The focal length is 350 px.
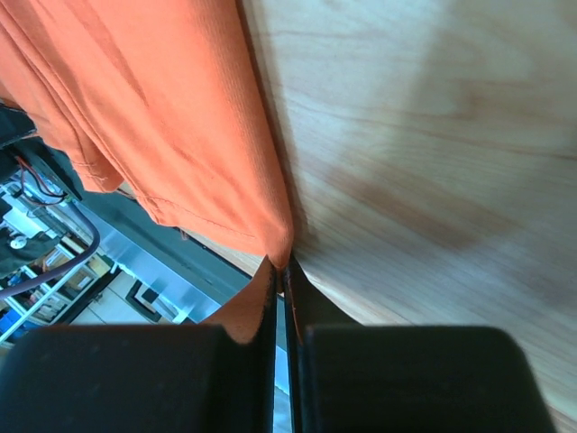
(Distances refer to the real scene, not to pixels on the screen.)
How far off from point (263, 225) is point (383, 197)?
5.0 centimetres

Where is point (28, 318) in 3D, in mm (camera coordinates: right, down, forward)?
(-2682, 1088, 3609)

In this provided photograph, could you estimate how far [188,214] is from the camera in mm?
164

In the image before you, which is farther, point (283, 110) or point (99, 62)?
point (99, 62)

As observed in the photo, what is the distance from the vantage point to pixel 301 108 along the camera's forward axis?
0.078 meters

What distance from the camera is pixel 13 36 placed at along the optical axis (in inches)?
4.67

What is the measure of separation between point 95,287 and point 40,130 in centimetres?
459.2

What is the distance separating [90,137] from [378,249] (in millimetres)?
134

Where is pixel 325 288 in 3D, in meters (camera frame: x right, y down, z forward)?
(0.018, 0.032, 0.152)

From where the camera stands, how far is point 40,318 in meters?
3.690

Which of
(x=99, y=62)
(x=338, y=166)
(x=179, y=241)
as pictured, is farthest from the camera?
(x=179, y=241)

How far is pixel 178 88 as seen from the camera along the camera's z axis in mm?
94

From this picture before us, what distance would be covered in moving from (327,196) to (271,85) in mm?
34

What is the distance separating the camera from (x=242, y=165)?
0.101m

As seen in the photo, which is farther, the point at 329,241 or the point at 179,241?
the point at 179,241

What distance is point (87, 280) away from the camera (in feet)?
13.878

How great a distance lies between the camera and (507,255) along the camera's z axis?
7.3 centimetres

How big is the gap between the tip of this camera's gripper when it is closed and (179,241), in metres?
0.119

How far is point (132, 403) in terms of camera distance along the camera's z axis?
0.098ft

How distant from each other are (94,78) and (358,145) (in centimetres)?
9.8

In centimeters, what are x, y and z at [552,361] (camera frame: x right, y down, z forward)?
(7.1, 3.9, 9.1)

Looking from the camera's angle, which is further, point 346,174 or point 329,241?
point 329,241

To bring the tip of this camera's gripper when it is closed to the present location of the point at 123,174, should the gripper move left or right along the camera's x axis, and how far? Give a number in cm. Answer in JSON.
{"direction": "left", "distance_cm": 7.4}

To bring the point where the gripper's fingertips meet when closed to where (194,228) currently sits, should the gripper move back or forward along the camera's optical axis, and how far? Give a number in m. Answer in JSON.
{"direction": "forward", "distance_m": 0.023}

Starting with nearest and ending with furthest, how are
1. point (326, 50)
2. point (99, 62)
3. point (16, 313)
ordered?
point (326, 50) < point (99, 62) < point (16, 313)

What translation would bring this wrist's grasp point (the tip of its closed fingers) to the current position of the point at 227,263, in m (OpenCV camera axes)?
(-0.034, 0.010, 0.069)
